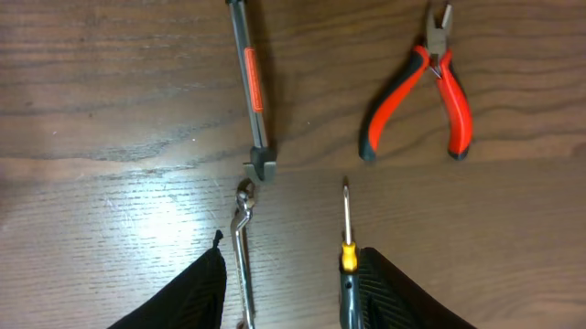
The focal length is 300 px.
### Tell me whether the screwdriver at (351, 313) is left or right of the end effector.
right

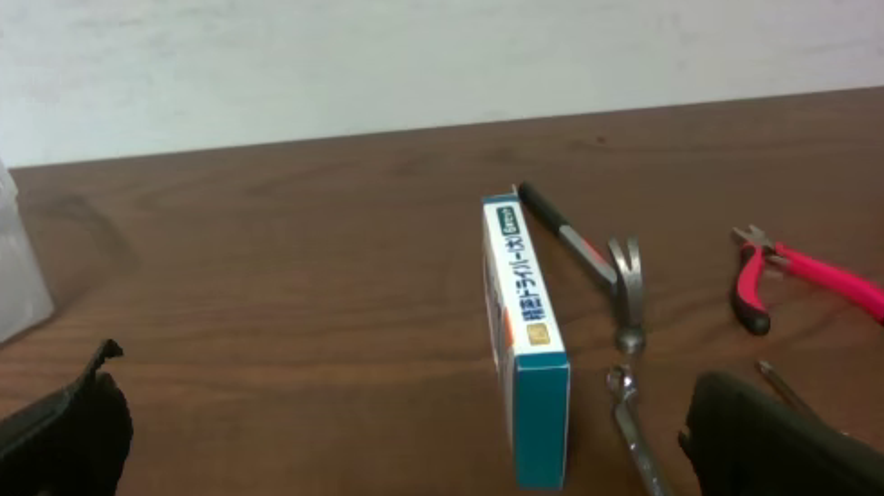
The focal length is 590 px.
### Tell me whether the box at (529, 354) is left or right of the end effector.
right

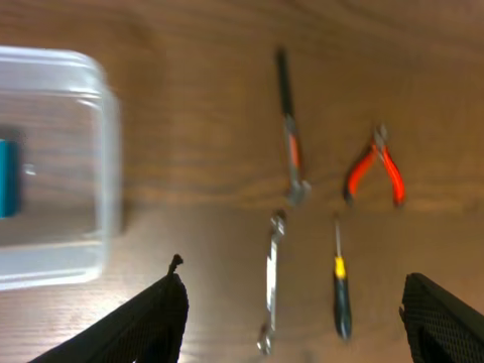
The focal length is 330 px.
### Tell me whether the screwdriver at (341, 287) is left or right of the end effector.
right

